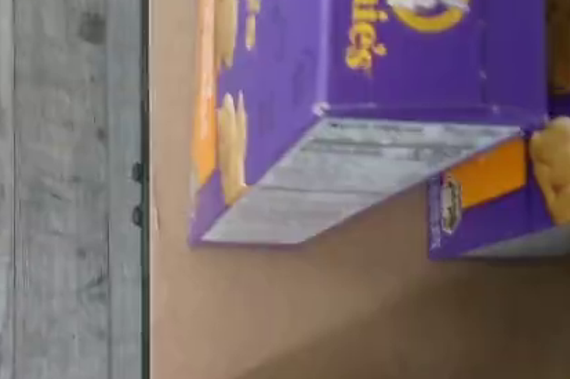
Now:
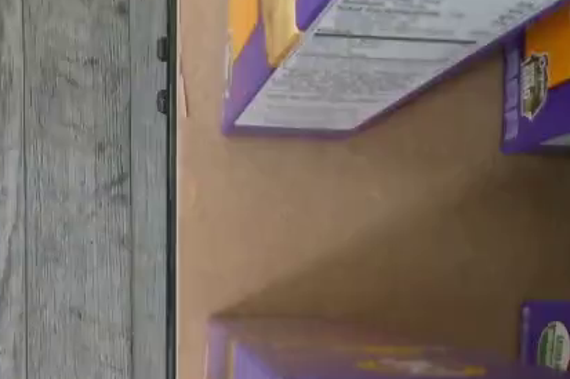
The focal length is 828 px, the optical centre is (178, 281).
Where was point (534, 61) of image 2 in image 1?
[450, 186]
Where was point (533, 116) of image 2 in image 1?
[452, 231]
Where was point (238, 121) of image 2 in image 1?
[202, 238]
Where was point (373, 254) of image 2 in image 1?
[320, 347]
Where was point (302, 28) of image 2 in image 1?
[250, 184]
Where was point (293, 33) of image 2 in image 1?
[242, 186]
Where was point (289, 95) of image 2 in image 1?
[243, 221]
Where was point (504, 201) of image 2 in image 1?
[430, 302]
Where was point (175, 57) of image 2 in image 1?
[148, 179]
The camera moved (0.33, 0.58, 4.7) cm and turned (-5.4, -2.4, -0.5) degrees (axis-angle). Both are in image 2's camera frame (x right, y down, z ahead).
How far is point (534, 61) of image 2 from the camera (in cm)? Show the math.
In image 1: (450, 186)
Lens distortion: small
With the camera's turn undone = (450, 186) rotated by (5.4, 2.4, 0.5) degrees = (495, 106)
Parallax in y = 106 - 61 = 45 px
Pixels from centre = 106 - 281 = -175 px
Depth = (focal length · move down - pixels from centre · move ahead) / parallax = (828 · 0.58 - (-175) · 4.7) / 45 = (480.24 - (-822.5)) / 45 = 1302.74 / 45 = 28.9 cm
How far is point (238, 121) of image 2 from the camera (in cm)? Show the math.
In image 1: (202, 238)
Lens distortion: small
With the camera's turn undone = (202, 238) rotated by (5.4, 2.4, 0.5) degrees = (238, 159)
Parallax in y = 159 - 121 = 38 px
Pixels from centre = 159 - 281 = -122 px
Depth = (focal length · move down - pixels from centre · move ahead) / parallax = (828 · 0.58 - (-122) · 4.7) / 38 = (480.24 - (-573.4)) / 38 = 1053.64 / 38 = 27.7 cm
